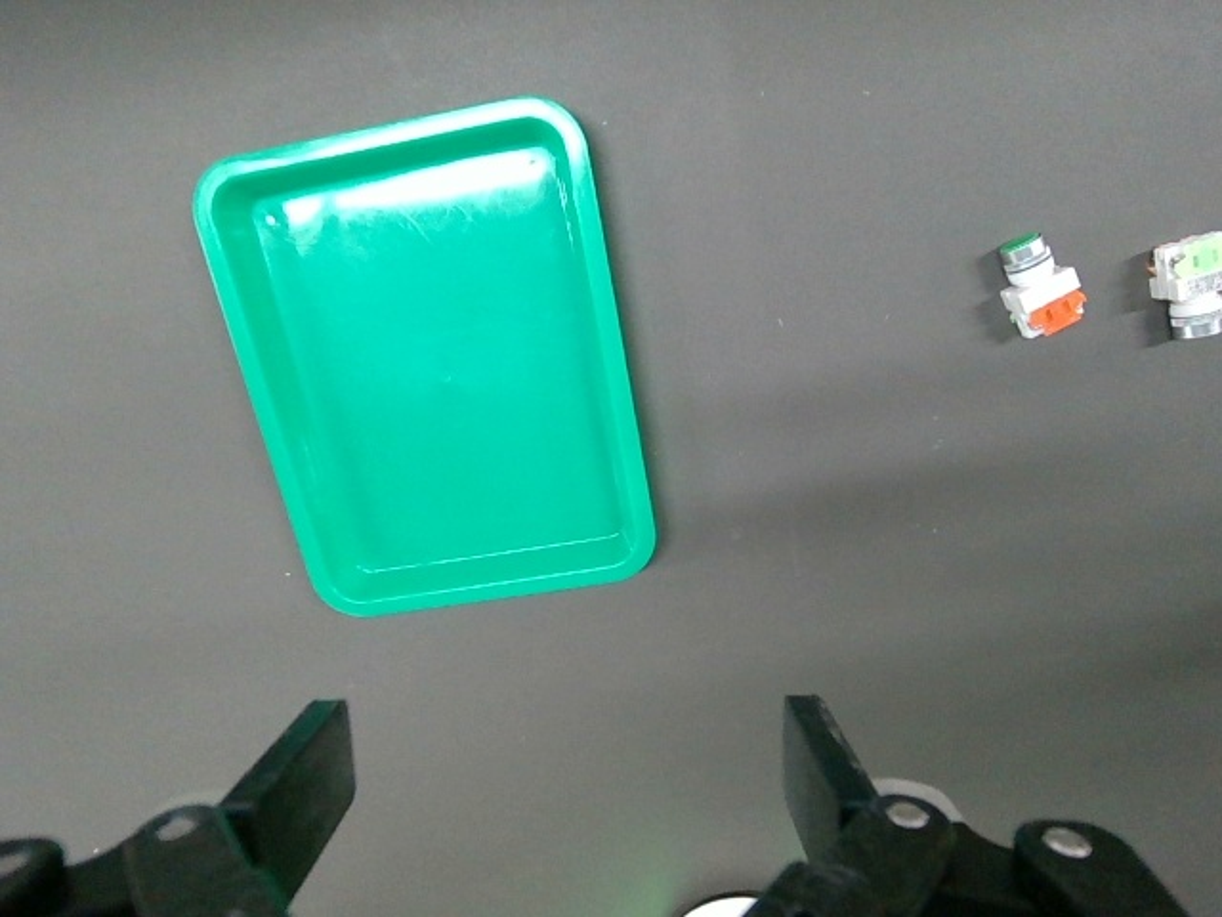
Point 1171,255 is 2.1 centimetres above the work surface.
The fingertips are 38.8 centimetres off the work surface.
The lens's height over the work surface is 52.5 centimetres.
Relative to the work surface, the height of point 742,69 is 0.0 centimetres.
